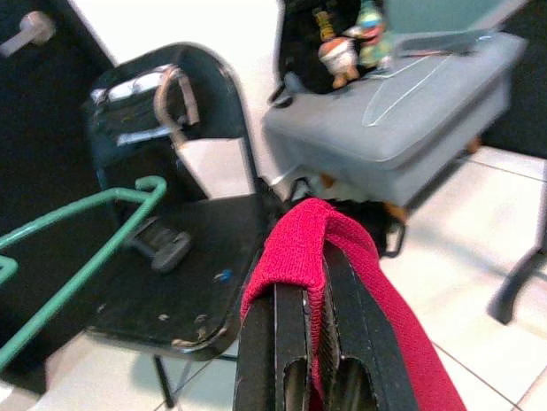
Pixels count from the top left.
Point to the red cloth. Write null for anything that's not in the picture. [306, 242]
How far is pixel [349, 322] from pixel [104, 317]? ~82.6 centimetres
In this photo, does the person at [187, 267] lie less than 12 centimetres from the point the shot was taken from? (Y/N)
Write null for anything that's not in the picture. null
